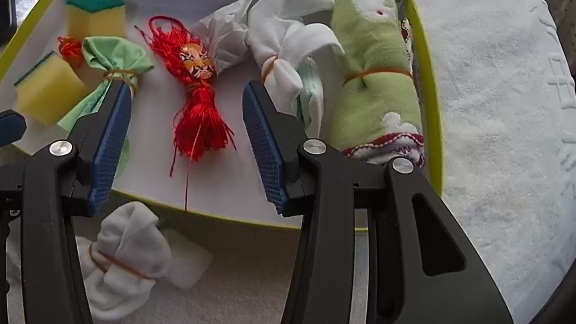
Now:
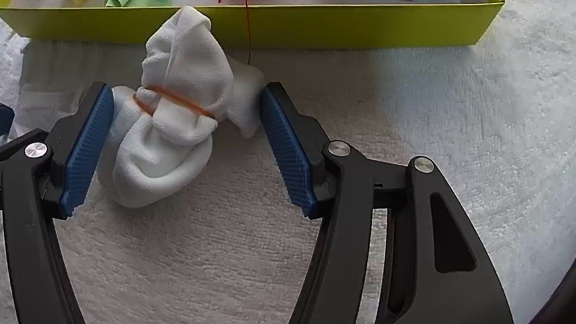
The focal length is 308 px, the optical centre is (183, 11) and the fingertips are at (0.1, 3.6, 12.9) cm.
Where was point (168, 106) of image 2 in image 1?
[116, 271]
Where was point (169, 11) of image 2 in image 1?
[123, 196]
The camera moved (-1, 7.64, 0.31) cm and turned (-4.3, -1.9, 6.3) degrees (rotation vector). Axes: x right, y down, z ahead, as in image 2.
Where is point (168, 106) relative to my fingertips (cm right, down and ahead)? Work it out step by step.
Match in image 1: (116, 271)
Lens distortion: too large to triangulate
Depth by eye ≈ 10.5 cm
Right of the camera ≈ -0.5 cm
Down from the camera ≈ 3.4 cm
From the fingertips = (right, down, depth) - fingertips = (-0.5, 3.4, 10.5) - (0.1, 3.6, 12.9) = (-0.6, -0.2, -2.4) cm
Would closing now pinch that exact spot? yes
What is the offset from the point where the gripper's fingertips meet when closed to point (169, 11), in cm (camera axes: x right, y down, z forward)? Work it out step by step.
Match in image 1: (123, 196)
Lens distortion: too large to triangulate
Depth by eye ≈ 12.4 cm
Right of the camera = (x - centre x) * depth / focal length = (169 - 183) * 12.4 / 308 = -0.6 cm
Down from the camera = (y - centre y) * depth / focal length = (11 - 11) * 12.4 / 308 = 0.0 cm
From the fingertips = (right, down, depth) - fingertips = (-0.6, 0.0, 12.4) - (0.1, 3.6, 12.9) = (-0.7, -3.6, -0.5) cm
Would closing now pinch that exact spot? no
